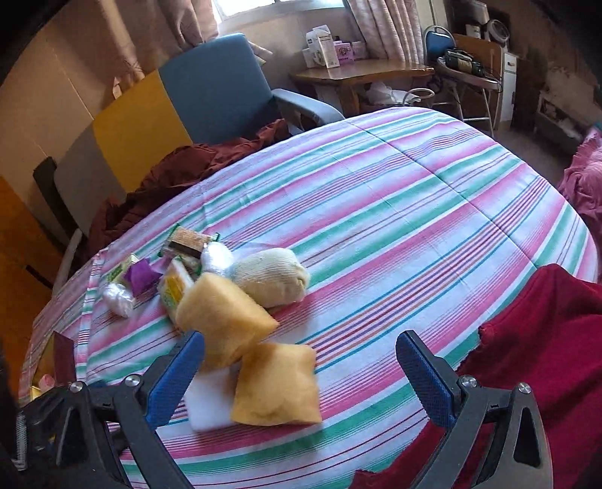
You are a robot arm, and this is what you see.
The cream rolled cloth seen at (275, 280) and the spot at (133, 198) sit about 22.1 inches from each other.
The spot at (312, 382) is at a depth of 6.0 inches.
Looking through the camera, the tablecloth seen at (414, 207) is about 9.8 inches away.
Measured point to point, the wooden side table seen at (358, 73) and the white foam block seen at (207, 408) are 39.2 inches apart.
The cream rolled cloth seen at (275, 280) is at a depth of 7.8 inches.
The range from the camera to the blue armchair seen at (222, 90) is 26.8 inches.
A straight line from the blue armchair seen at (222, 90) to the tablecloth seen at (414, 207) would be 34.0 inches long.
